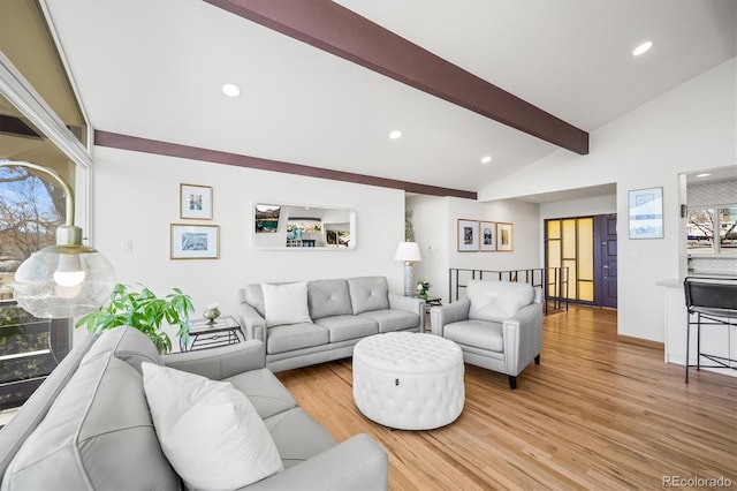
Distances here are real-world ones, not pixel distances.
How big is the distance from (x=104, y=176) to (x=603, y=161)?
5987mm

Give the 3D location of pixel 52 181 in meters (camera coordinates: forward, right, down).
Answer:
(1.98, -1.97, -0.40)

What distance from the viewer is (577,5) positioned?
7.57 ft

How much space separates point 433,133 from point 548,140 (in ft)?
4.53

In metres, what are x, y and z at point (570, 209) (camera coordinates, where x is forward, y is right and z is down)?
(6.66, 4.24, -0.76)

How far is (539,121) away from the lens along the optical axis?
3.59m

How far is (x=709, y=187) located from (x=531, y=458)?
5746 millimetres

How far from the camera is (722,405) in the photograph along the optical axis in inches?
97.9

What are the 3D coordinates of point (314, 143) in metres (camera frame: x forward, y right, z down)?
(3.74, -0.63, -1.20)

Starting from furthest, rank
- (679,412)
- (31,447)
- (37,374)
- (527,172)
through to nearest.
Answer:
(527,172) → (679,412) → (37,374) → (31,447)

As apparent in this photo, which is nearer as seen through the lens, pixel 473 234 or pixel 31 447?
pixel 31 447

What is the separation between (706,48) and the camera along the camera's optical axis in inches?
127

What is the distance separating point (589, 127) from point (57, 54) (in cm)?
563

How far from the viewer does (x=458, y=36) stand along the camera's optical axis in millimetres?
2381

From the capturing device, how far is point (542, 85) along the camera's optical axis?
3.17 m

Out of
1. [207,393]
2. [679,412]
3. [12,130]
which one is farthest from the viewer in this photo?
[679,412]

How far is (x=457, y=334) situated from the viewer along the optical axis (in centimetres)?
314

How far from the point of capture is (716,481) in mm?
1723

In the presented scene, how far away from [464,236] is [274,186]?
3.58m

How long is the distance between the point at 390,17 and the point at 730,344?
13.9 feet

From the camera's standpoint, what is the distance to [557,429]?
2.19m

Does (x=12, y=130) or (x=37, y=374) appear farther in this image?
(x=37, y=374)
